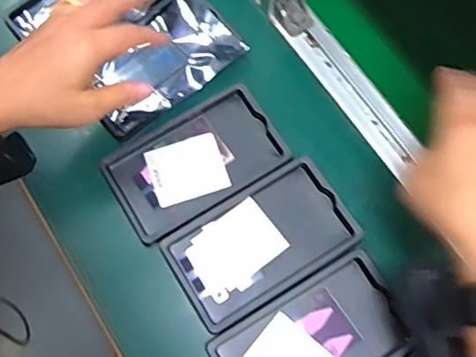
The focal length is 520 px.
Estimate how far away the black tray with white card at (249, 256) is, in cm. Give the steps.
Endpoints: (185, 291), (335, 194)
Real size ≈ 16.2 cm
Apparent size = √((335 − 185)² + (291 − 194)²) = 179 px
Depth = focal length × real size ÷ apparent size = 520 × 16.2 ÷ 179 = 47.1 cm
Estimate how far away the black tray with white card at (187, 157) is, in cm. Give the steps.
Endpoints: (120, 205), (266, 116)
Real size ≈ 16.1 cm
Apparent size = √((266 − 120)² + (205 − 116)²) = 171 px
Depth = focal length × real size ÷ apparent size = 520 × 16.1 ÷ 171 = 49.0 cm
